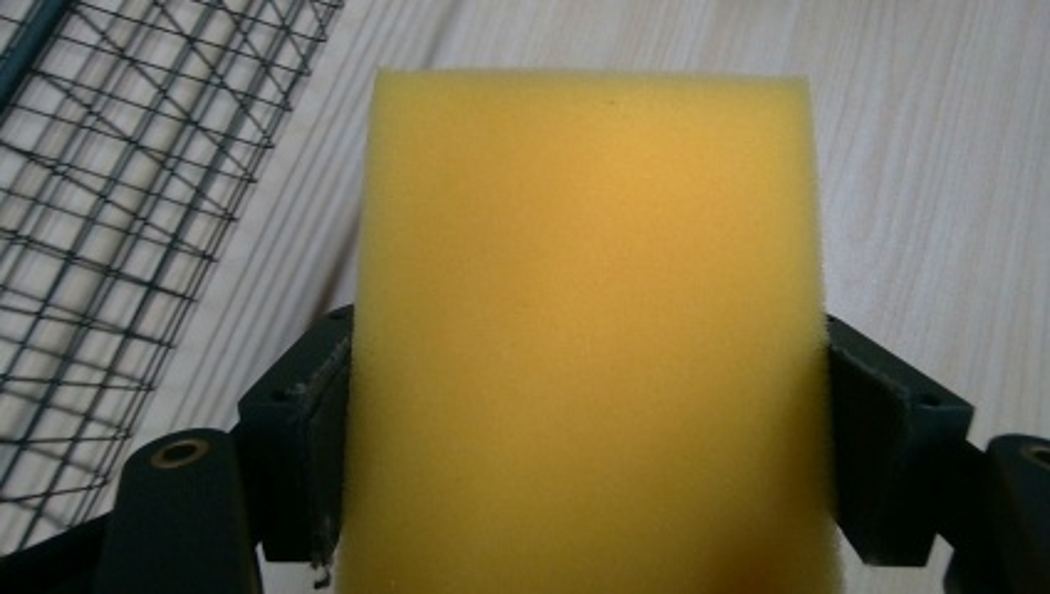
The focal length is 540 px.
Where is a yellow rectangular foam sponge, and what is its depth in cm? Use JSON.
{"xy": [583, 335], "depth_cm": 7.6}
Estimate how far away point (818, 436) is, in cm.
7.6
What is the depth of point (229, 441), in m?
0.065
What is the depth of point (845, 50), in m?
0.184
